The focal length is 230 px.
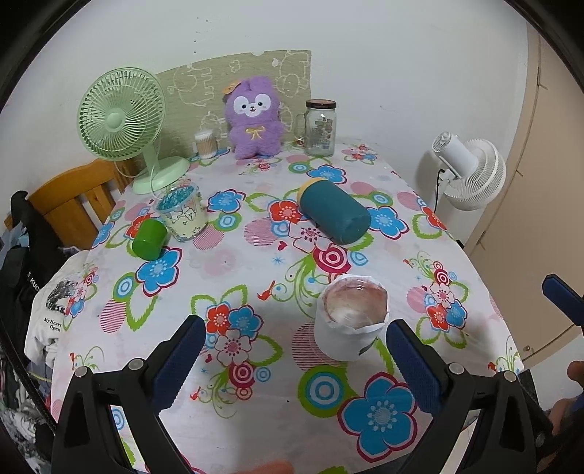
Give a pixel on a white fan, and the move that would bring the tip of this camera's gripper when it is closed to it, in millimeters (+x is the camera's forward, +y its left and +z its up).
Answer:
(471, 171), offset (408, -591, 312)

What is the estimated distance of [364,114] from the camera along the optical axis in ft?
1.902

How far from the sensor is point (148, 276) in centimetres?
29.1

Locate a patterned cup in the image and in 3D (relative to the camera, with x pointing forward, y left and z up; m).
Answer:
(184,213), at (0.299, 0.162, 0.060)

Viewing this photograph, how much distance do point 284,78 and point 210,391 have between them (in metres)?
0.683

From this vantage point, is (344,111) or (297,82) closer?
(297,82)

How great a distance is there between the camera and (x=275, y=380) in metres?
0.201

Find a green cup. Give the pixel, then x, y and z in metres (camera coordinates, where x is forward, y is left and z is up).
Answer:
[148, 240], at (0.284, 0.217, 0.022)

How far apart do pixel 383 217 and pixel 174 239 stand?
359 mm

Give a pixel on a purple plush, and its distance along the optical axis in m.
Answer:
(253, 117), 0.461 m

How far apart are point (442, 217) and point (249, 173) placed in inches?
41.62

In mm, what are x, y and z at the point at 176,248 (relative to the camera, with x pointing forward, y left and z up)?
(328, 191, 11)

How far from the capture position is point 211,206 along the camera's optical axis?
0.398 m

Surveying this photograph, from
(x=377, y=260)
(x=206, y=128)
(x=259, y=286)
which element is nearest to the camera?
(x=259, y=286)

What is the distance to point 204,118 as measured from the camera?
1.678 ft

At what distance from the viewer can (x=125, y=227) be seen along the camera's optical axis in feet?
1.231

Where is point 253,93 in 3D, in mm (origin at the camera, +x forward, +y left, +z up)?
(447, 103, 403)

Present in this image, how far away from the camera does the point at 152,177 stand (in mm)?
464

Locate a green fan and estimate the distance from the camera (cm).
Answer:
(122, 126), 29.3 cm

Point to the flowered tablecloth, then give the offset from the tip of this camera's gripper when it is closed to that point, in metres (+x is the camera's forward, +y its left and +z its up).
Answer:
[226,277], offset (0.158, 0.090, 0.004)

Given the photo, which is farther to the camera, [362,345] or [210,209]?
[210,209]

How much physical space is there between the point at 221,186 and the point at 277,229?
0.196 m

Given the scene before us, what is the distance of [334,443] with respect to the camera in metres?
0.154
